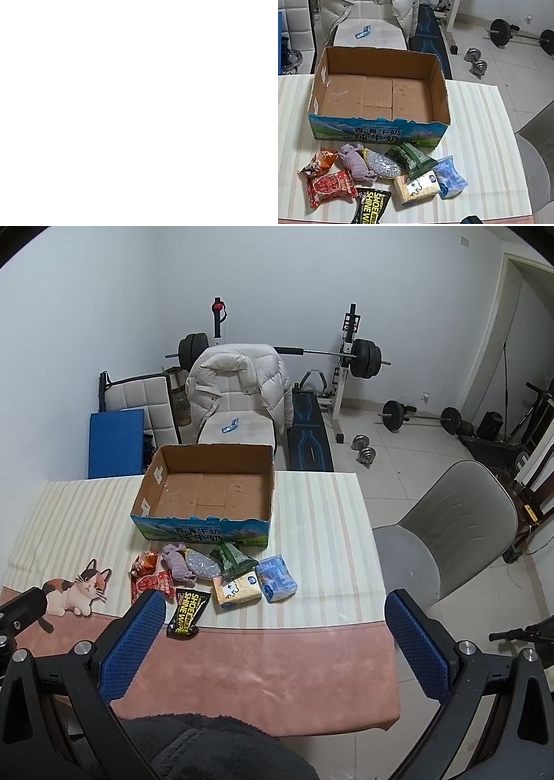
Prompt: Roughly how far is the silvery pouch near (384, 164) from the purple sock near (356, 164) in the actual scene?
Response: 6.5 cm

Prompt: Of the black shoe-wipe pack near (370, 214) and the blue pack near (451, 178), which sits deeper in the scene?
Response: the blue pack

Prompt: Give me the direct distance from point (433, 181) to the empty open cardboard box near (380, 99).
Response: 29.0 cm

